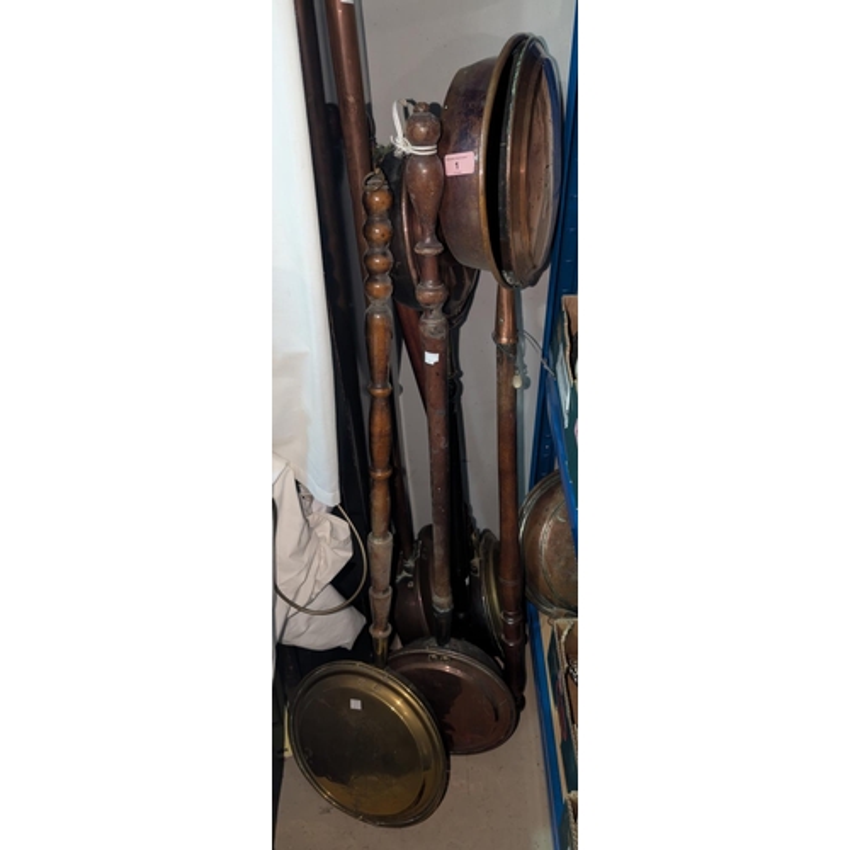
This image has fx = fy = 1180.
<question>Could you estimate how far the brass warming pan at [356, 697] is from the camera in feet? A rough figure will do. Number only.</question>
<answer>6</answer>
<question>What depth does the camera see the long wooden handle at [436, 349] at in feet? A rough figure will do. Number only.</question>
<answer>5</answer>
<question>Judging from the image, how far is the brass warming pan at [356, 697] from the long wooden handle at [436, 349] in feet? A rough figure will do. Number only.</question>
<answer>2</answer>
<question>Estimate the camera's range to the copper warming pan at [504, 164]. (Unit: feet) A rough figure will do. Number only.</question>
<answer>5</answer>
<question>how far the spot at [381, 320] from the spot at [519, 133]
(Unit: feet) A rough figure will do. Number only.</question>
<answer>1</answer>
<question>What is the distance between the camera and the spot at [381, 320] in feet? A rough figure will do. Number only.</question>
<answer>5</answer>
